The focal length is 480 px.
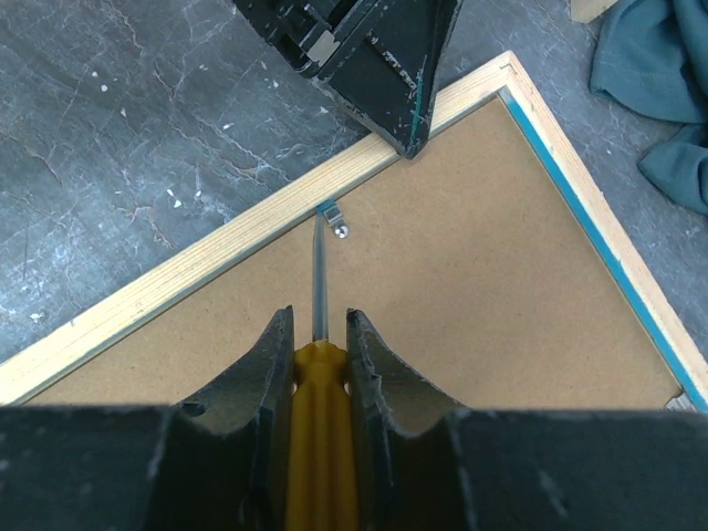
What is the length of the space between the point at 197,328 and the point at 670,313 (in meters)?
0.24

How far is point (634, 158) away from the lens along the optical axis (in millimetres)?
288

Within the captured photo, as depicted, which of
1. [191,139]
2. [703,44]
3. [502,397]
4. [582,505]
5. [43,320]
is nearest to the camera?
[582,505]

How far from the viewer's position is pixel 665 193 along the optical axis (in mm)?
288

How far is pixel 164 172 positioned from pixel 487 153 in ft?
0.52

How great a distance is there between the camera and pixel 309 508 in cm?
9.4

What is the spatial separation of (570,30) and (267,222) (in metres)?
0.22

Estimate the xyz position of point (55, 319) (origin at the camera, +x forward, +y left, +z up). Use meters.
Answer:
(0.192, 0.125, -0.022)

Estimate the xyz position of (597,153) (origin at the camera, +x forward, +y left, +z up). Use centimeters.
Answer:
(28.0, -13.9, 6.4)

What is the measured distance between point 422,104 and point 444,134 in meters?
0.04

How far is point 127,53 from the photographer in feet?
0.69

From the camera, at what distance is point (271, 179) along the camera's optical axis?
22.4 centimetres

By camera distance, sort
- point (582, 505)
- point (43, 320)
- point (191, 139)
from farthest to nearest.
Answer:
1. point (191, 139)
2. point (43, 320)
3. point (582, 505)

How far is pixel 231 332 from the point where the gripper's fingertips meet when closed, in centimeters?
7.2

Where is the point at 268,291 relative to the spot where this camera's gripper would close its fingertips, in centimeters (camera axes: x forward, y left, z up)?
(6.2, 2.9, 0.6)

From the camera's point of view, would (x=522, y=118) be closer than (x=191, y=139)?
No

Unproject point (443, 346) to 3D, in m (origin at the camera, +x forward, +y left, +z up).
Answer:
(0.230, -0.042, -0.039)

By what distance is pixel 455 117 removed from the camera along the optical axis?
238mm

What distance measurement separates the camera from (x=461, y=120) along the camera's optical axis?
0.25m

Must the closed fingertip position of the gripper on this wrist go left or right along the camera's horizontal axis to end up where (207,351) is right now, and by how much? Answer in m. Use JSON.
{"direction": "left", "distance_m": 0.053}

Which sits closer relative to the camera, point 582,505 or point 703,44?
point 582,505

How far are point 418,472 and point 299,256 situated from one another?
173mm

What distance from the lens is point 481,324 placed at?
237mm

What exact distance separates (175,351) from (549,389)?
181 millimetres

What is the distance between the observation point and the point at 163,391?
19.6 centimetres

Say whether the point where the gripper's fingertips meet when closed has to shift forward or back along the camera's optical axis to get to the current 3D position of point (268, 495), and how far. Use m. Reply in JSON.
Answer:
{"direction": "back", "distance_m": 0.077}

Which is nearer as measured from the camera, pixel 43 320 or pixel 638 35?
pixel 43 320
